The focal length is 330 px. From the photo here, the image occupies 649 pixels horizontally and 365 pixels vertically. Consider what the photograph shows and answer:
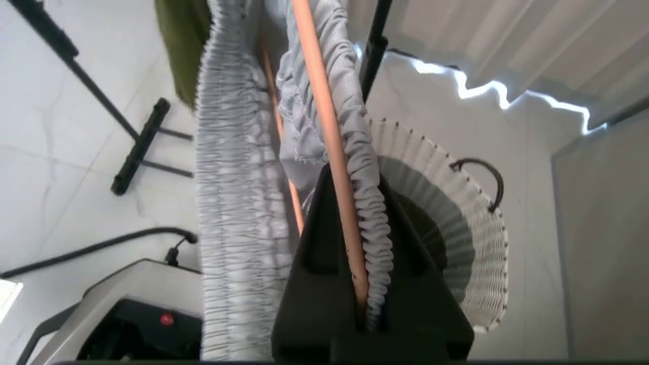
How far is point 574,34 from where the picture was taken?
1.13 meters

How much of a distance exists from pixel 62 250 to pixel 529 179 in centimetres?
176.1

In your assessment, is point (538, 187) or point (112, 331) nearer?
point (112, 331)

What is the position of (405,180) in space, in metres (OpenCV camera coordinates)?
(0.255, -0.005, 1.012)

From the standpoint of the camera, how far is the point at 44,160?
1.18m

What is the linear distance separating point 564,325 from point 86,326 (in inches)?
58.32

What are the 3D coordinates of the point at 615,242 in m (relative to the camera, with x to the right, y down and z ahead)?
(0.985, 0.203, 1.084)

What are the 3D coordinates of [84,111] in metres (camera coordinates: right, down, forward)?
(-0.933, -0.281, 1.270)

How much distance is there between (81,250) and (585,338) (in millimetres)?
1706

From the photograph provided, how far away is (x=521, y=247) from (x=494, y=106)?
2.078ft

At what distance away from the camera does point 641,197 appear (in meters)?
1.05

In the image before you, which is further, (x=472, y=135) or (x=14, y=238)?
(x=472, y=135)

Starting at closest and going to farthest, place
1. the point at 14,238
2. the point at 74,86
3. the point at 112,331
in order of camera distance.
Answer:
the point at 112,331 < the point at 14,238 < the point at 74,86

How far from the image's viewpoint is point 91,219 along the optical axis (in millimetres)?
1116

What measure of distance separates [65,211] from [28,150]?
11.71 inches

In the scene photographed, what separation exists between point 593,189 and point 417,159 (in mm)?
838

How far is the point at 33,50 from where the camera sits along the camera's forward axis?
4.418 feet

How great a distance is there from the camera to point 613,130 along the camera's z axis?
122.4cm

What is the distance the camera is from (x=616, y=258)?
106.3 cm

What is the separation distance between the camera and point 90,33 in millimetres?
1401

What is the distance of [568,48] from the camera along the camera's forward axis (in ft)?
3.88

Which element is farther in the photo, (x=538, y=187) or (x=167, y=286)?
(x=538, y=187)

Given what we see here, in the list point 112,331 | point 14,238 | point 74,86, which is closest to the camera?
point 112,331
